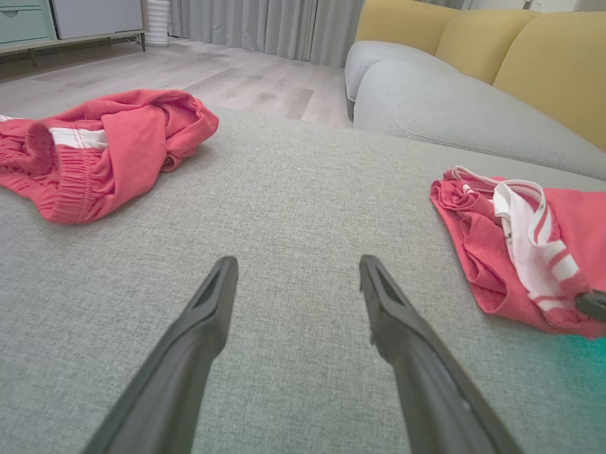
Does the spot at pixel [362, 221] appear deeper in the image than the spot at pixel [98, 345]? Reply YES or NO.
Answer: YES.
How far is the spot at pixel [570, 393] from me, looking through this camera (centimetres)? Leave out the unit.
Answer: 15.6
The spot at pixel [286, 311] is how far from the camera (centimetres)? Leave out the unit.
Answer: 17.0
